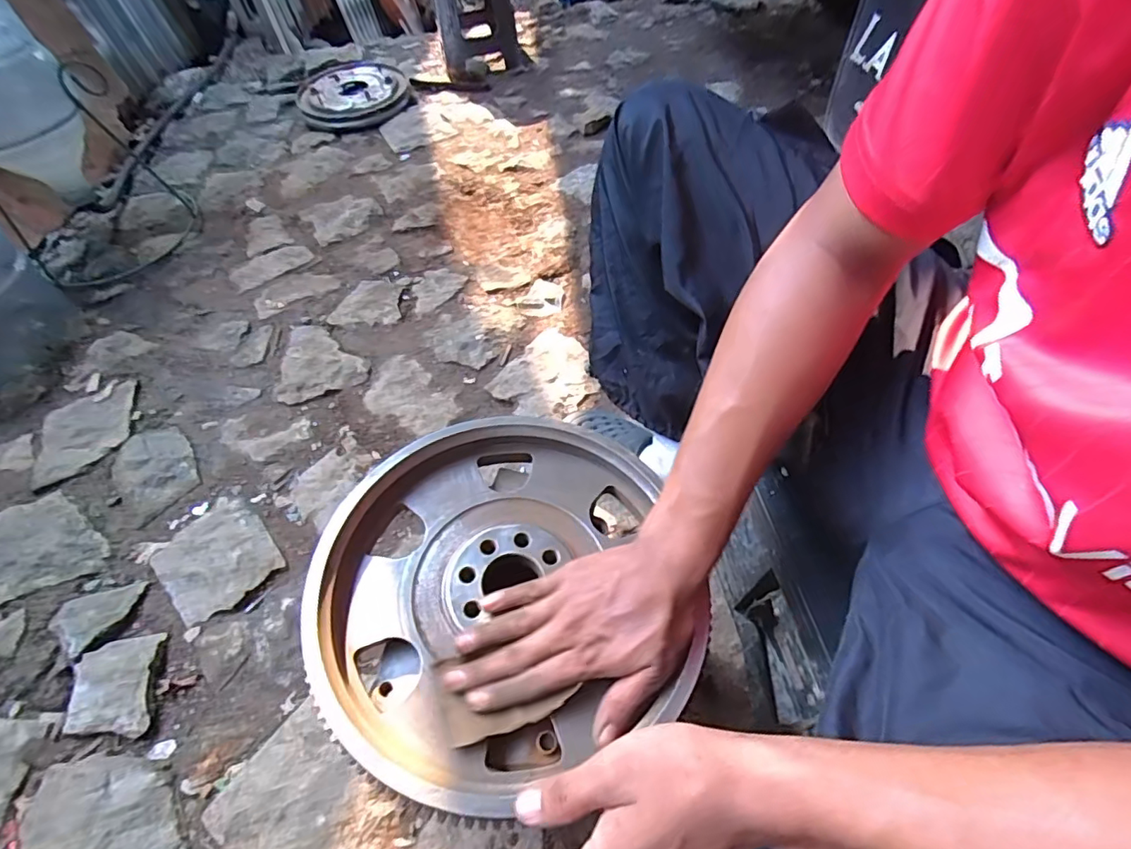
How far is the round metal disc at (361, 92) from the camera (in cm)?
152.6
